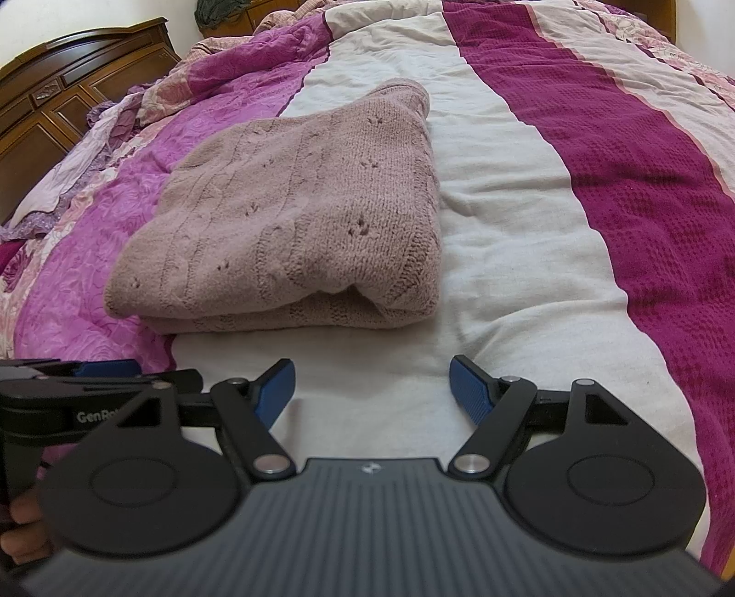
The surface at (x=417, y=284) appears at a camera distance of 150 millimetres.
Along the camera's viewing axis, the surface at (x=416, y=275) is 148 millimetres out.
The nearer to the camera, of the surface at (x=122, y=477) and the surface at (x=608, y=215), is the surface at (x=122, y=477).
